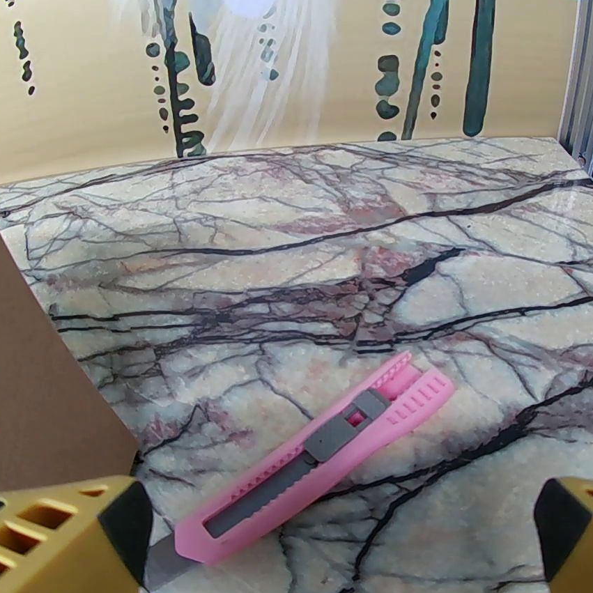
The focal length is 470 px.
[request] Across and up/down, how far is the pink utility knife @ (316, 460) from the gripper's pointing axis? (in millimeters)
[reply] Left by 15 millimeters, down by 76 millimeters.
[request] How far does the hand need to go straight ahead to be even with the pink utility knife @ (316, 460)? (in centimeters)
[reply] 5.9 centimeters.
